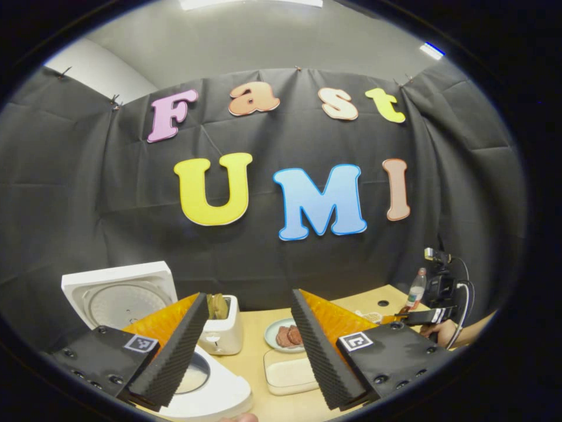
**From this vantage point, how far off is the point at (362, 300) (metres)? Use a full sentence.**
Seen from the camera, the point at (362, 300) lies at a depth of 0.748 m.

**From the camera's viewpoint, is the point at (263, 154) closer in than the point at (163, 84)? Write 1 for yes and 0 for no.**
1

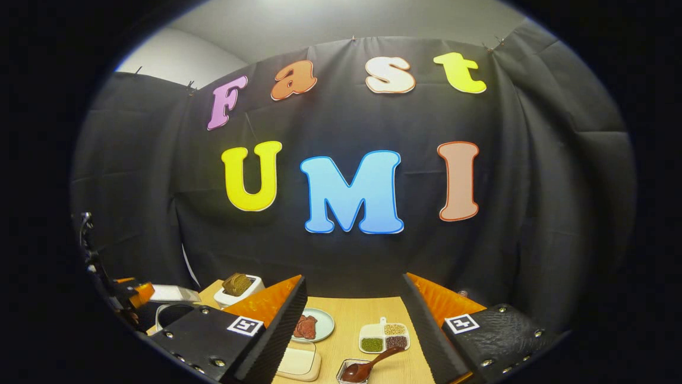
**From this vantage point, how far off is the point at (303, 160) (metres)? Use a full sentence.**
Seen from the camera, the point at (303, 160) lies at a depth of 0.649 m.

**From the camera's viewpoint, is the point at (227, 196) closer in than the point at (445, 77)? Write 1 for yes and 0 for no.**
0

